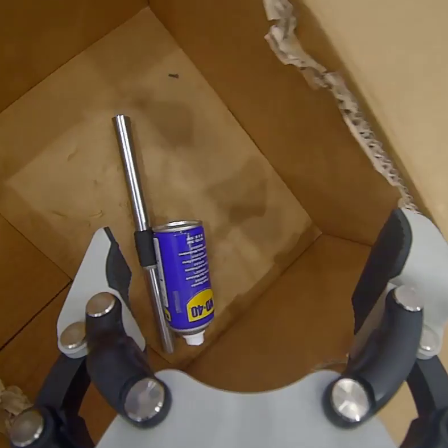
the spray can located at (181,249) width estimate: 4 centimetres
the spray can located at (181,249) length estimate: 11 centimetres
